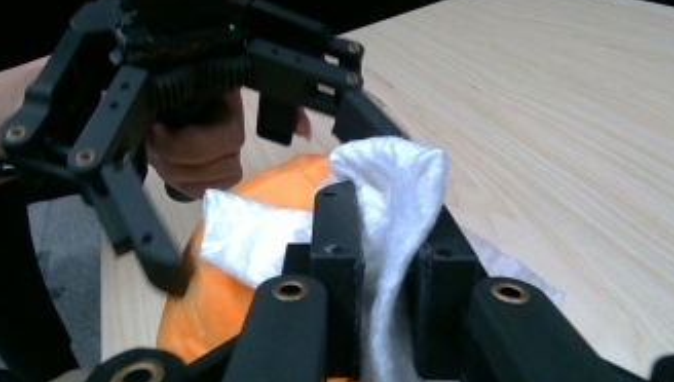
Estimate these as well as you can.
Q1. Guess how far the ball at (210, 311) is from the lens.
(A) 7 cm
(B) 12 cm
(C) 4 cm
(D) 2 cm
A1. B

Q2. Range to the wipe at (397, 177)?
(A) 9 cm
(B) 5 cm
A2. A

Q3. camera to the point at (198, 72) distance pls
(A) 18 cm
(B) 39 cm
A3. A

